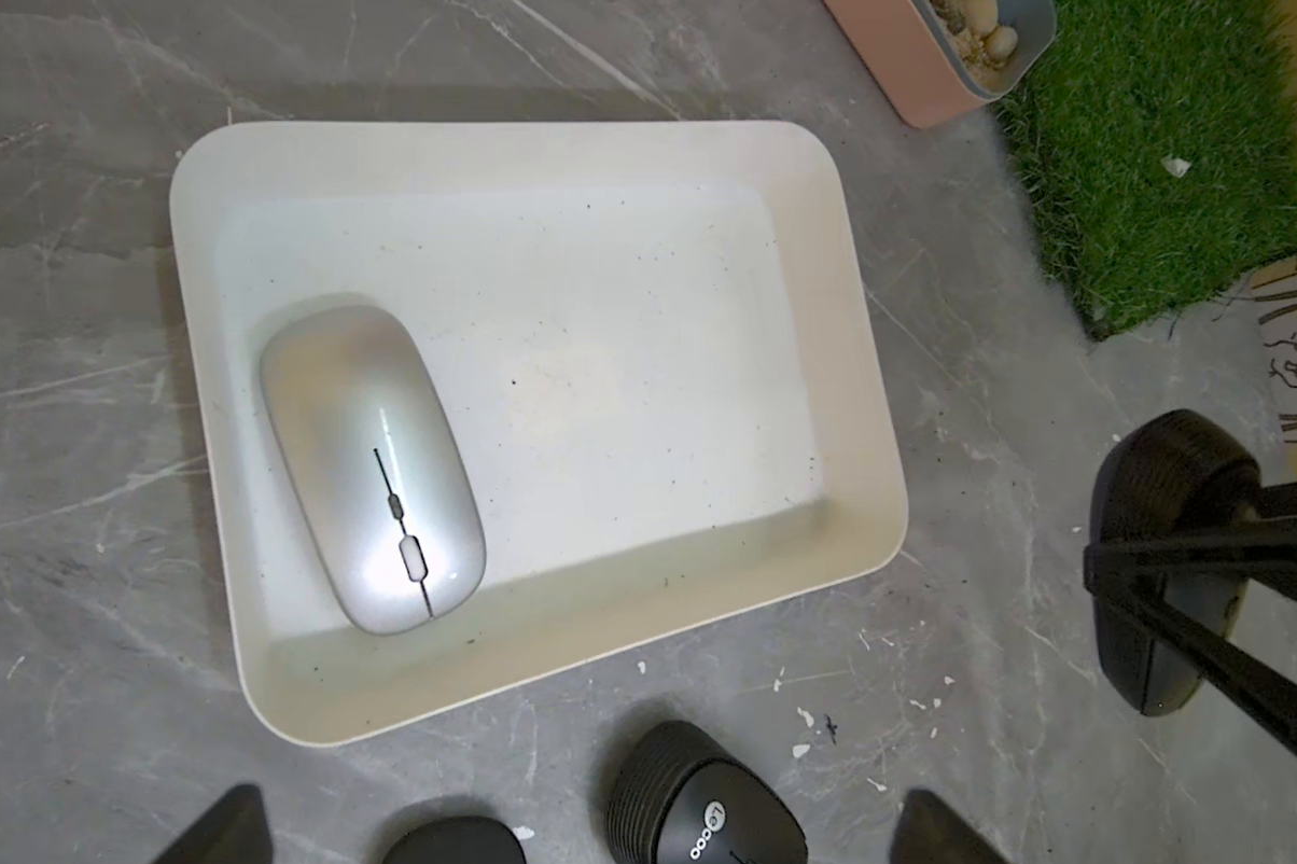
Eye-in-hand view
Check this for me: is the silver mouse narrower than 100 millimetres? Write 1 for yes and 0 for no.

1

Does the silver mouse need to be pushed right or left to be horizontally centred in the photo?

right

